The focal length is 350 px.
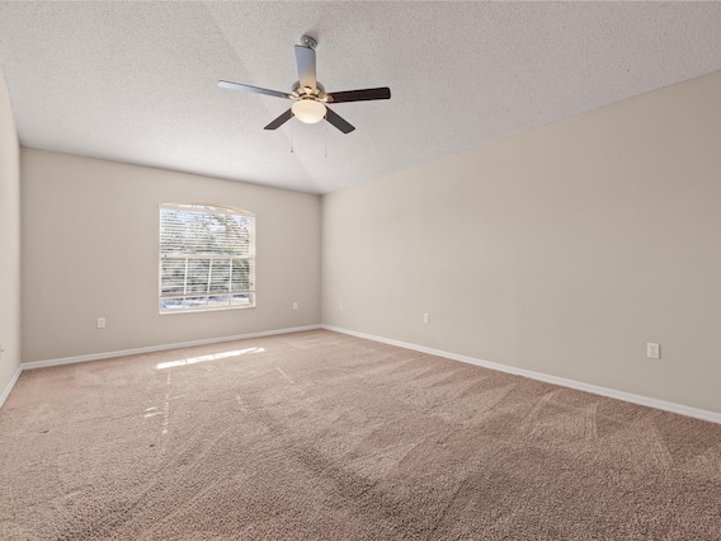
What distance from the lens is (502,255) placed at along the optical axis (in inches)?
148

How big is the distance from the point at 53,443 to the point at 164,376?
4.62 feet

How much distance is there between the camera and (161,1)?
2450mm

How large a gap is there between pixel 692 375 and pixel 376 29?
139 inches

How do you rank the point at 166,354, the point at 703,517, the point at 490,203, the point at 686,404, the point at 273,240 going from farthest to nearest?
the point at 273,240 → the point at 166,354 → the point at 490,203 → the point at 686,404 → the point at 703,517

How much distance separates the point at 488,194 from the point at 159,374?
4.10 m

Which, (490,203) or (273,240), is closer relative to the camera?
(490,203)

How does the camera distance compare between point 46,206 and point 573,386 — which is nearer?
point 573,386

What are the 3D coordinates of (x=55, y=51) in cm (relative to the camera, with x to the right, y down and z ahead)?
(-234, -169, 280)

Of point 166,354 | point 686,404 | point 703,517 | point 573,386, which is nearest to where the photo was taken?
point 703,517

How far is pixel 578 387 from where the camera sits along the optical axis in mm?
3117

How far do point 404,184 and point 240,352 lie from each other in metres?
3.22

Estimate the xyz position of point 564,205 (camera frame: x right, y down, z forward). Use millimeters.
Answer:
(1981, -633, 3259)

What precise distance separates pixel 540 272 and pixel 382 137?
2.34 m

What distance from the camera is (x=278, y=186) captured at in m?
5.92

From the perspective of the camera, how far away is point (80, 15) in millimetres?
2523

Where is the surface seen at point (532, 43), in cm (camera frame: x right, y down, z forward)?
(129, -169, 252)

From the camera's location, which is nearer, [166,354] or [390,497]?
[390,497]

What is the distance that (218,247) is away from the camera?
18.1 ft

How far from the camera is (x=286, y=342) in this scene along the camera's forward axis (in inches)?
209

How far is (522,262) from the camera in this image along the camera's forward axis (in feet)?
11.7

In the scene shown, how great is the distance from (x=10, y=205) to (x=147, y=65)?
1.91m

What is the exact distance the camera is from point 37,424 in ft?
8.54
